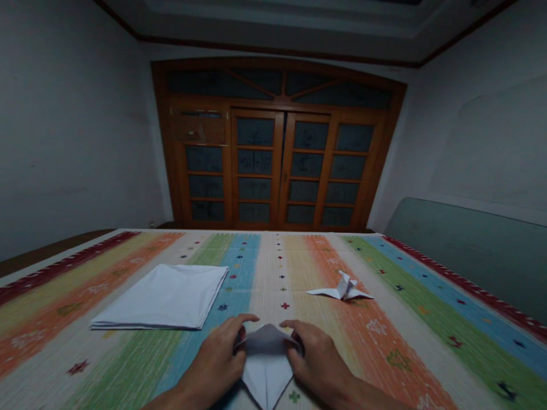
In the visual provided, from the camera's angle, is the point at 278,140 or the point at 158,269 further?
the point at 278,140

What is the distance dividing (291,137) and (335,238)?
1.68 metres

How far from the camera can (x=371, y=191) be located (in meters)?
2.30

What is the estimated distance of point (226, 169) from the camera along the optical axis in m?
2.24

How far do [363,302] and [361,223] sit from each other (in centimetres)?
228.4

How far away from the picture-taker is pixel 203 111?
1.86m

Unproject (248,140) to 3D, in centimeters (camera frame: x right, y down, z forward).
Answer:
(-26.5, -94.8, 199.2)

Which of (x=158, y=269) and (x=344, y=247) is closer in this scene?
(x=158, y=269)

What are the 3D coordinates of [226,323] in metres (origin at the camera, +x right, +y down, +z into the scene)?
(-0.083, 0.285, 0.325)

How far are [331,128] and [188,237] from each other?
1.98 m

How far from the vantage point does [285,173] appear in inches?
84.60

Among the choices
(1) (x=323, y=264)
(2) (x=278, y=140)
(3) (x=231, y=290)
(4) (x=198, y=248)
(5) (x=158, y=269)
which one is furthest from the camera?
(2) (x=278, y=140)

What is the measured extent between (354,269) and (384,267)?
0.13 metres

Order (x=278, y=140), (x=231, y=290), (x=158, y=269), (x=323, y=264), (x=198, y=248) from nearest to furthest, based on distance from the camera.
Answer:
(x=231, y=290) → (x=158, y=269) → (x=323, y=264) → (x=198, y=248) → (x=278, y=140)

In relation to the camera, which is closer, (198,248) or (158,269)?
(158,269)

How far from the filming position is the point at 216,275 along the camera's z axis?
0.53 m

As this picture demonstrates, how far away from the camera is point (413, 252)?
2.472ft

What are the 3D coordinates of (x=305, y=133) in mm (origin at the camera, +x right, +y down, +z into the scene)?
(369, -1060, 1968)

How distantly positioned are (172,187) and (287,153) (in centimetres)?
156.9

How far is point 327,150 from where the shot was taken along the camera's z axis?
6.629ft

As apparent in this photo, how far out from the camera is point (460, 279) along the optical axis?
56.9cm

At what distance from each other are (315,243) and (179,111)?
7.066 ft

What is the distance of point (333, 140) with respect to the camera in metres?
1.95
